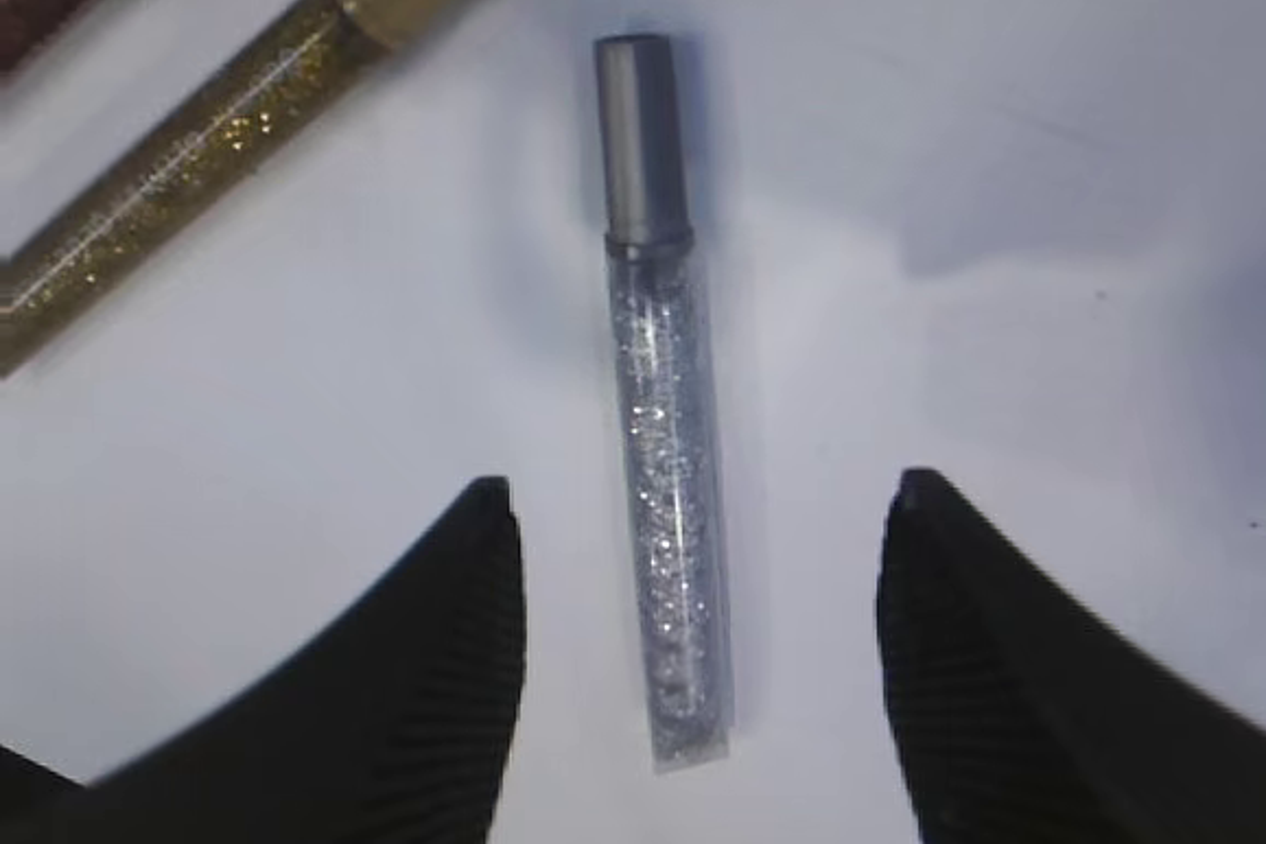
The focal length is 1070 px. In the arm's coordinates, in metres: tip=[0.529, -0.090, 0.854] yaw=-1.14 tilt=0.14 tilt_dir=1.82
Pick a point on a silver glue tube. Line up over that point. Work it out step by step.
Silver glue tube: pixel (661, 471)
Spot straight below the gripper: (735, 297)
Gap right in the image ≈ -0.011 m
Gap up in the image ≈ -0.026 m
Image right, in the arm's axes = (cos(yaw), sin(yaw)) = (cos(-1.14), sin(-1.14)) = (0.418, -0.909)
Image up, in the arm's axes = (-sin(yaw), cos(yaw)) = (0.909, 0.418)
Move = gap right × image right + gap up × image up = -0.011 × (0.418, -0.909) + (-0.026) × (0.909, 0.418) = (-0.028, -0.001) m
Goal = tip + move = (0.529, -0.090) + (-0.028, -0.001) = (0.501, -0.091) m
Distance to move = √((-0.028)² + (-0.001)²) = 0.028 m
Lined up to begin with (within 0.02 m)? 0.028 ≥ 0.02, so no
